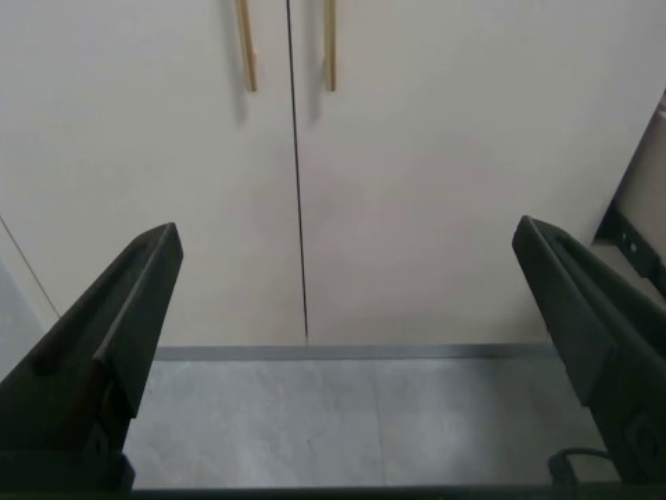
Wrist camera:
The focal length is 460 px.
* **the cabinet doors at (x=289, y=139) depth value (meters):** 0.509
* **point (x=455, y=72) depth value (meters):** 0.473
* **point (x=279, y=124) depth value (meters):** 0.496
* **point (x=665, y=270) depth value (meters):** 0.536
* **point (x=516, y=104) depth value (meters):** 0.499
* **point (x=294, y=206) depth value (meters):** 0.567
